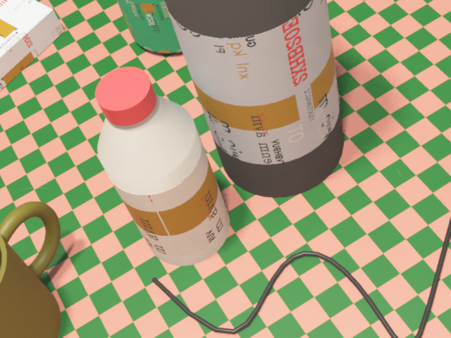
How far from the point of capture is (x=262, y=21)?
1.291 feet

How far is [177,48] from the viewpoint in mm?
610

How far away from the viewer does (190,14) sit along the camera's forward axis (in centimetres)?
39.8

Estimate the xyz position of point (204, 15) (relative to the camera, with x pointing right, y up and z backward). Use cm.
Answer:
(-1.0, 7.8, -39.2)

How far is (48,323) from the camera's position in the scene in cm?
48.6

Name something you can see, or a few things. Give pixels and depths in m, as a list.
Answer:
- mug (23,285): 0.456 m

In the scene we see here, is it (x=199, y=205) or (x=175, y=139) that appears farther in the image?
(x=199, y=205)

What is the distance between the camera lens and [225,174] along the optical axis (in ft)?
1.79

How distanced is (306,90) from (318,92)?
1.3cm

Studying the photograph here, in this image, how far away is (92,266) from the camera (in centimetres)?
52.4

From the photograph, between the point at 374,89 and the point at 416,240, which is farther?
the point at 374,89

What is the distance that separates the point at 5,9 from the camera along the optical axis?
653 millimetres

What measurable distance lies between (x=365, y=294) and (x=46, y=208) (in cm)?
20.4

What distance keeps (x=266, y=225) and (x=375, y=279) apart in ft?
0.27

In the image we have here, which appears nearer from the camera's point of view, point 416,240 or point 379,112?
point 416,240

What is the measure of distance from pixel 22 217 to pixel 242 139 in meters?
0.14

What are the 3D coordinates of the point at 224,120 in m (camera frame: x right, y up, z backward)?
(-0.001, 0.030, -0.469)

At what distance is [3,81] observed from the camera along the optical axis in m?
0.64
